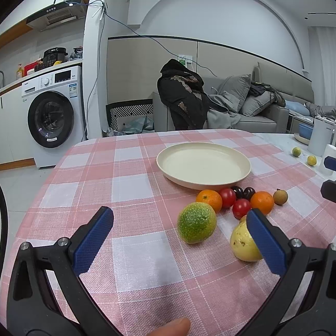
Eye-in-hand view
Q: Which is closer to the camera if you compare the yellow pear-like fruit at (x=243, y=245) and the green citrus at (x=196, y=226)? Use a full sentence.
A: Of the yellow pear-like fruit at (x=243, y=245) and the green citrus at (x=196, y=226), nearest the camera position is the yellow pear-like fruit.
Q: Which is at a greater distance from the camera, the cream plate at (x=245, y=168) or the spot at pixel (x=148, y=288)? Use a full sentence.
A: Of the cream plate at (x=245, y=168) and the spot at pixel (x=148, y=288), the camera is farther from the cream plate at (x=245, y=168).
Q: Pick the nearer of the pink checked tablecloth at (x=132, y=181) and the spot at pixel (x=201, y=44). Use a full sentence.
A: Comparing the pink checked tablecloth at (x=132, y=181) and the spot at pixel (x=201, y=44), the smaller distance from the camera belongs to the pink checked tablecloth at (x=132, y=181).
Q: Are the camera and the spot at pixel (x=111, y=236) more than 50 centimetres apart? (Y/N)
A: N.
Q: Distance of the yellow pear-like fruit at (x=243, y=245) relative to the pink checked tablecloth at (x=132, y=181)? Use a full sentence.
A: Measured in 3D, the distance from the pink checked tablecloth at (x=132, y=181) to the yellow pear-like fruit at (x=243, y=245) is 23.4 centimetres.
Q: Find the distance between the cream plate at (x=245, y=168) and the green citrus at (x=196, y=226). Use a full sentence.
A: From the cream plate at (x=245, y=168) to the green citrus at (x=196, y=226) it is 19.5 centimetres.
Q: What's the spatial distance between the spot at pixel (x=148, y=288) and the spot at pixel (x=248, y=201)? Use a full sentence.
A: The estimated distance from the spot at pixel (x=248, y=201) to the spot at pixel (x=148, y=288) is 18.2 centimetres.
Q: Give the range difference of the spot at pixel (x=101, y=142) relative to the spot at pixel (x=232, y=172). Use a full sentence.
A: Behind the spot at pixel (x=232, y=172), at a greater camera distance, sits the spot at pixel (x=101, y=142), by 18.4 centimetres.
